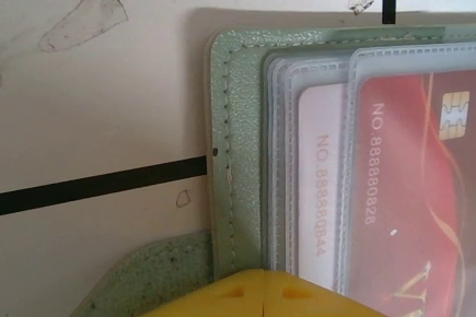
**Question:** Suppose the pale pinkish card at (316, 186) is to be moved into the red card at (424, 197)'s column of the photo. Is the needed shift toward the right?
**Answer:** yes

**Question:** Which way do you tap the red card at (424, 197), right or left in this view, to close the gap between it and the pale pinkish card at (316, 186)?
**Answer:** left

